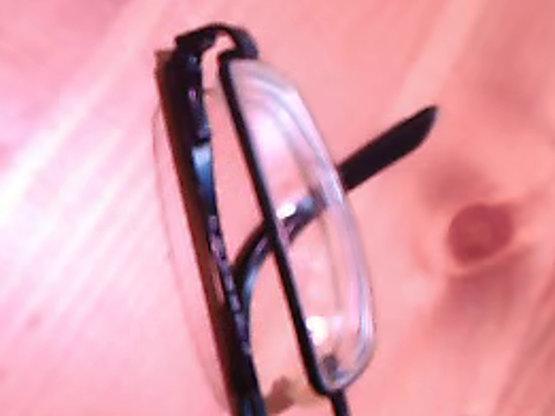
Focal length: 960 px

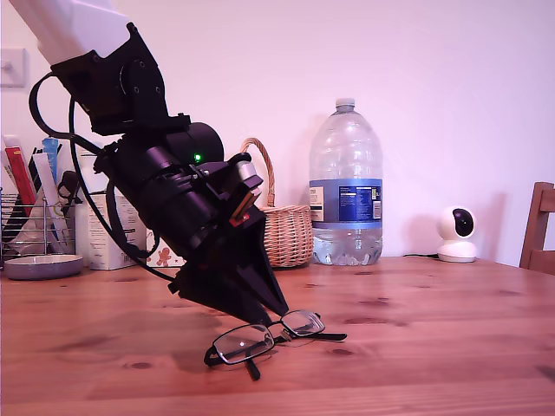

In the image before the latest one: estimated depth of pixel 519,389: 17 centimeters
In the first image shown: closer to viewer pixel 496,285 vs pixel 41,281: Pixel 41,281
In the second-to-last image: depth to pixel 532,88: 19 centimeters
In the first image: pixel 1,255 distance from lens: 13 centimeters
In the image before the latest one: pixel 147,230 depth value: 14 centimeters
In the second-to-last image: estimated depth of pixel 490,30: 18 centimeters
